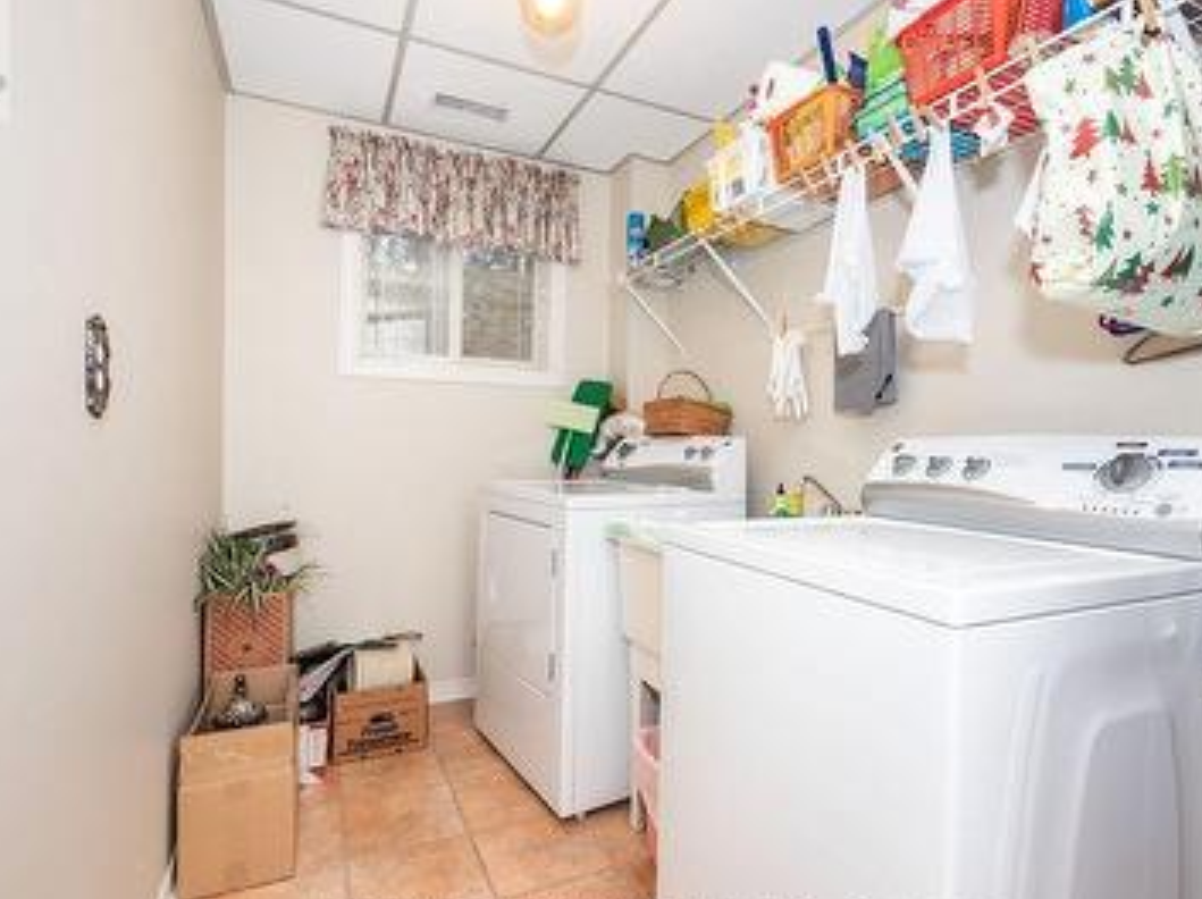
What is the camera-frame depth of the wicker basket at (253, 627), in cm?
234.0
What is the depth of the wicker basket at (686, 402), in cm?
267.4
